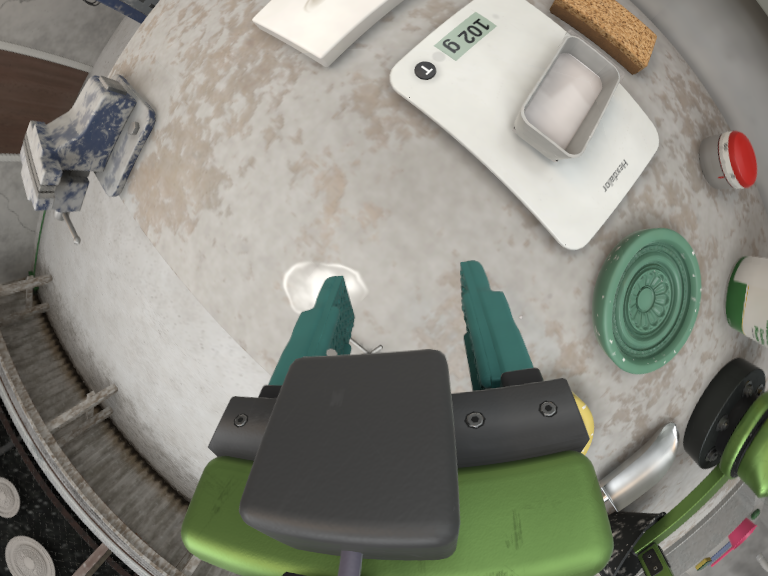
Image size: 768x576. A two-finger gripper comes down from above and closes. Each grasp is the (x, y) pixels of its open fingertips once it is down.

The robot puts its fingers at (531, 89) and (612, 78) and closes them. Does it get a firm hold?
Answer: No

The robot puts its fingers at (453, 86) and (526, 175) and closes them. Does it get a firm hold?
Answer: No

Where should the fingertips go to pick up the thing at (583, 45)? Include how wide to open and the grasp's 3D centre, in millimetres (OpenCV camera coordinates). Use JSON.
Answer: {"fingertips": [[521, 76], [596, 133]], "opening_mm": 76, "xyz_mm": [142, -148, 185]}

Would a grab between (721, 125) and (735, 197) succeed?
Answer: Yes

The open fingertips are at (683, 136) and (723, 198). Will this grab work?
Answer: No

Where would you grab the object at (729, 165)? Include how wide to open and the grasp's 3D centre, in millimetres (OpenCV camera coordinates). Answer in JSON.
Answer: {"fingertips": [[718, 124], [734, 198]], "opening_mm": 83, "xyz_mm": [370, -137, 153]}

